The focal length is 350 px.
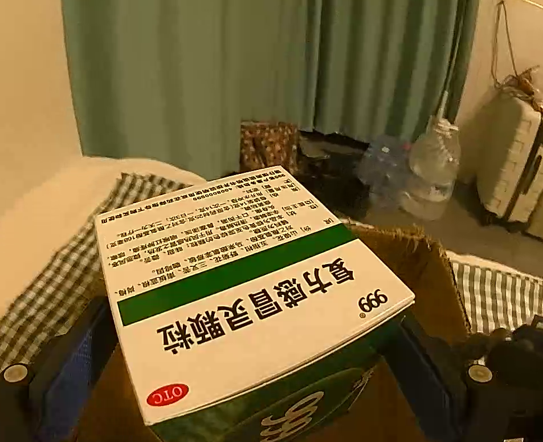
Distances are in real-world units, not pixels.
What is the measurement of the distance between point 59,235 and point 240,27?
3.385ft

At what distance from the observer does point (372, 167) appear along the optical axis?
1542 millimetres

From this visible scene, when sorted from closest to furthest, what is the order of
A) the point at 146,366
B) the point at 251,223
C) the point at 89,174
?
the point at 146,366 < the point at 251,223 < the point at 89,174

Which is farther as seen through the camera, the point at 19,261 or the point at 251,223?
the point at 19,261

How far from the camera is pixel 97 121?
720 millimetres

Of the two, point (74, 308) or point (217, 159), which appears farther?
point (217, 159)

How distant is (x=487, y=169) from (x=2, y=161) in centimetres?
193.5

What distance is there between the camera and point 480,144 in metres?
1.69

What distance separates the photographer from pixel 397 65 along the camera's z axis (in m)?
1.71

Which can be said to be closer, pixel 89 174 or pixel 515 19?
pixel 89 174

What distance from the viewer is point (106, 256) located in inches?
4.05

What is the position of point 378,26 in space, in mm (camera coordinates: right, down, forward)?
(599, -1038, 1621)

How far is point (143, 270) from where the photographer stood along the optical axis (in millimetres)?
98

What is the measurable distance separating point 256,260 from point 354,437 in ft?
0.85

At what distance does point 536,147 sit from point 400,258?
148.1 cm

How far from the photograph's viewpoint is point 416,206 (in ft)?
4.91

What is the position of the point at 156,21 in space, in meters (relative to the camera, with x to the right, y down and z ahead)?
(-0.271, -0.478, 0.708)

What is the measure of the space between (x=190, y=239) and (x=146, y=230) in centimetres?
1.7

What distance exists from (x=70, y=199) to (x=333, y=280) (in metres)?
0.53

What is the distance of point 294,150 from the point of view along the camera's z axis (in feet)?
5.57

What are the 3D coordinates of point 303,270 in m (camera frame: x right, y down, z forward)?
(0.009, 0.014, 0.101)

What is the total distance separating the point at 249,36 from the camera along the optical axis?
123.9 centimetres

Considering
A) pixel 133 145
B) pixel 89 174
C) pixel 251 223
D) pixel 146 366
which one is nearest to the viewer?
pixel 146 366
